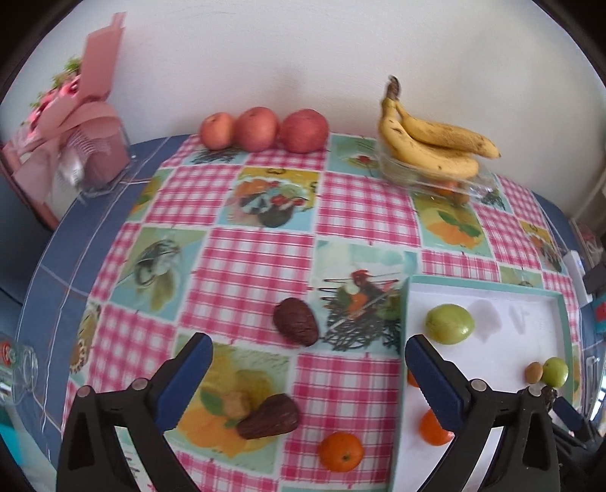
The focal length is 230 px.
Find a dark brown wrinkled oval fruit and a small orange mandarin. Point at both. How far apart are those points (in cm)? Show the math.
Dark brown wrinkled oval fruit: pixel (296, 321), depth ≈ 18.1 cm
Small orange mandarin: pixel (341, 451), depth ≈ 12.8 cm
Difference across the image ≈ 9.7 cm
Depth difference = 18.1 − 12.8 = 5.3 cm
Straight-line distance = √(difference across the image² + depth difference²) = √(9.7² + 5.3²) = 11.1 cm
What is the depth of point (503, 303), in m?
0.207
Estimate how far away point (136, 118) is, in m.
0.350
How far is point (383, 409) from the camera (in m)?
0.166
